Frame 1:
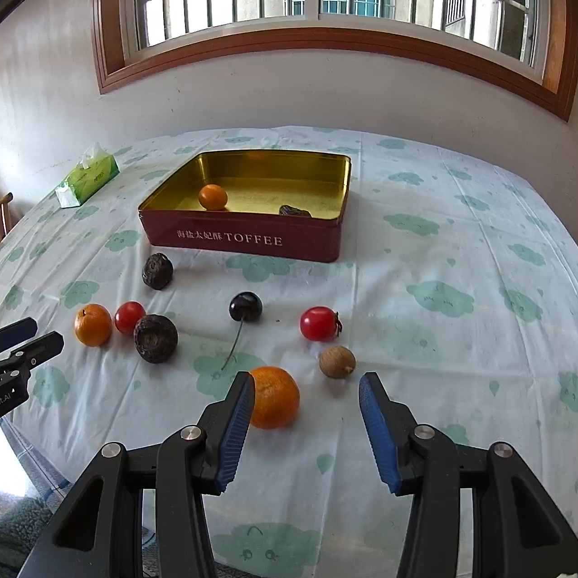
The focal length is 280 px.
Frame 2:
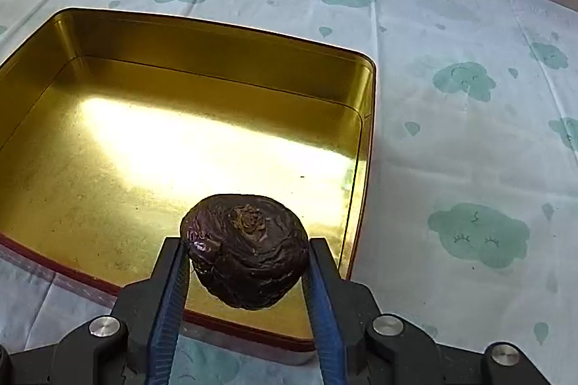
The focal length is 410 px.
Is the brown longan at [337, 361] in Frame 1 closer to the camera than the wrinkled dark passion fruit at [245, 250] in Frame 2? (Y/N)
N.
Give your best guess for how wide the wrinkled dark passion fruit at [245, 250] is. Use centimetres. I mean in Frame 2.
3.7 cm.
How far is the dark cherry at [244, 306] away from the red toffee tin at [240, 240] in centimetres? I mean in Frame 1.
8.8 cm.
